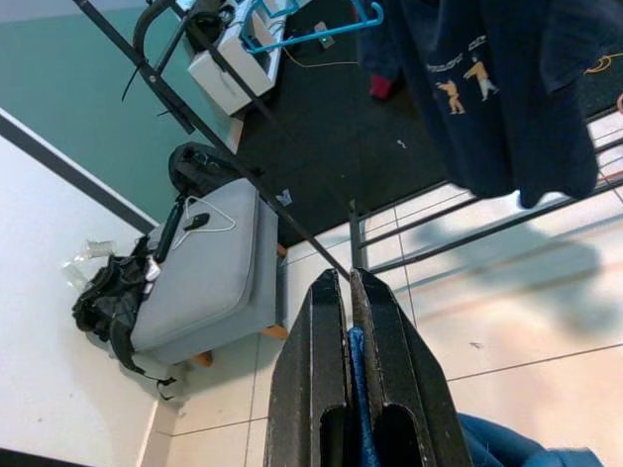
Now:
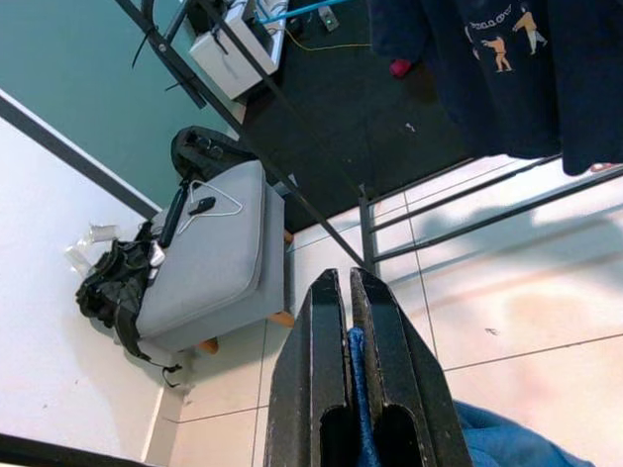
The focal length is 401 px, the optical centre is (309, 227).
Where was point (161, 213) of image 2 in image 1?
[158, 228]
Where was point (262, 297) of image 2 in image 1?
[254, 311]
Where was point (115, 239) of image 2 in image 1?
[111, 255]
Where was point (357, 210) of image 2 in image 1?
[346, 226]
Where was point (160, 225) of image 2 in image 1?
[156, 240]
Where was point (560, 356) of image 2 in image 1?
[540, 370]
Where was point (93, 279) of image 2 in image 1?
[89, 294]
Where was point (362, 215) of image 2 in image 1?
[351, 230]
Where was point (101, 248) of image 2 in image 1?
[98, 264]
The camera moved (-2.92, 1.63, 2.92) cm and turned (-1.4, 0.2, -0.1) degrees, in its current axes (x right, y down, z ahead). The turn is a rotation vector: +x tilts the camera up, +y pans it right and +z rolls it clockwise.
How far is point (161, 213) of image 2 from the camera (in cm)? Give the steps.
Same point in image 1: (158, 228)
Lens distortion: small
With the camera's turn undone = (158, 228) rotated by (1.4, -0.2, 0.1) degrees = (156, 218)
Disparity in x = 156 - 161 = -5 px, too small to triangulate
Depth by eye ≈ 137.5 cm
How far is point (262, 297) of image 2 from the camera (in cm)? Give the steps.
Same point in image 1: (254, 311)
Lens distortion: small
With the camera's turn undone = (254, 311) rotated by (1.4, -0.2, 0.1) degrees = (253, 301)
Disparity in x = 253 - 262 = -9 px, too small to triangulate
Depth by eye ≈ 104.2 cm
